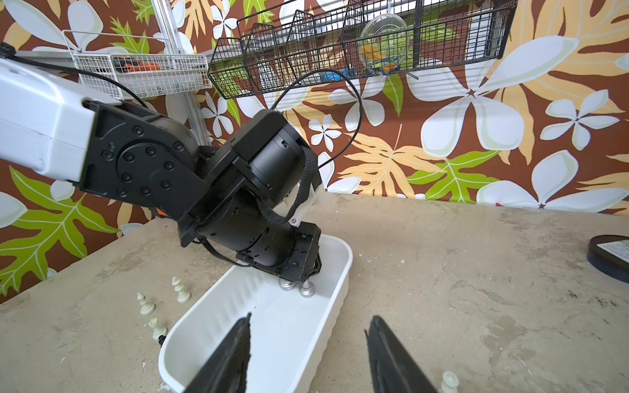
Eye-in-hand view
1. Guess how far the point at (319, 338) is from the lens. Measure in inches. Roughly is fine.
Around 9 in.
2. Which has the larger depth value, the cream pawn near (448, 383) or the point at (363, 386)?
The point at (363, 386) is further.
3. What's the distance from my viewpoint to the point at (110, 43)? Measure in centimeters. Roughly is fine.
Close to 58 cm.
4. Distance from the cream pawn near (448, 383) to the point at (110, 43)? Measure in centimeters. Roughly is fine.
It's about 91 cm.
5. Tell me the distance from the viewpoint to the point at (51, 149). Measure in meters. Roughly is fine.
0.14 m from the camera.
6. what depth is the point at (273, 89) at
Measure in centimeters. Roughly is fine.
61 cm or so.
